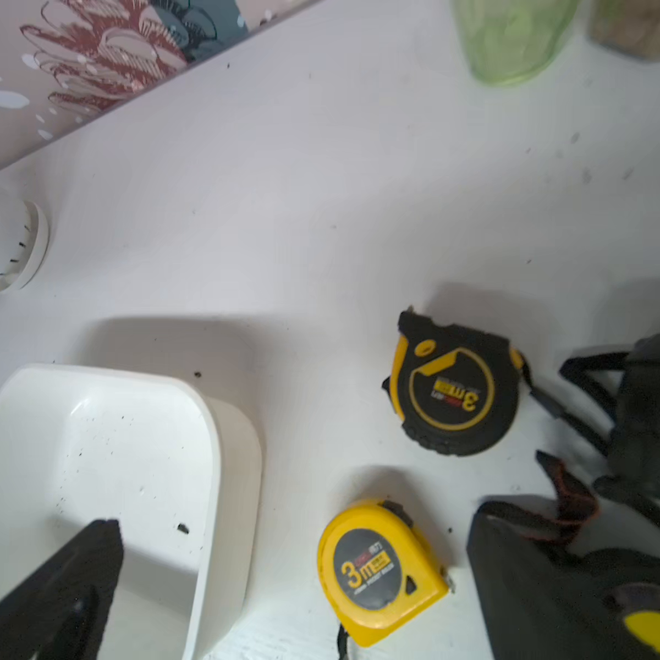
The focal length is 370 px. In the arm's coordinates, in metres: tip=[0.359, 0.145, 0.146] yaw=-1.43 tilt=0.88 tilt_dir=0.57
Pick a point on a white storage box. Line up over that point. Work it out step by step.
White storage box: pixel (102, 443)
Going straight down, the gripper lands at: (401, 492)
Error right in the image ≈ -0.260 m
Error up in the image ≈ 0.026 m
Image right, in the arm's axes = (cos(yaw), sin(yaw)) = (cos(-1.43), sin(-1.43)) = (0.140, -0.990)
Image up, in the arm's axes = (-sin(yaw), cos(yaw)) = (0.990, 0.140)
Move = error right × image right + error up × image up = -0.260 × (0.140, -0.990) + 0.026 × (0.990, 0.140) = (-0.011, 0.261) m
Target = tip + move = (0.359, 0.145) + (-0.011, 0.261) = (0.348, 0.406) m
Length of the move = √((-0.011)² + 0.261²) = 0.261 m
Lined up before the move (within 0.02 m)? 0.261 ≥ 0.02, so no
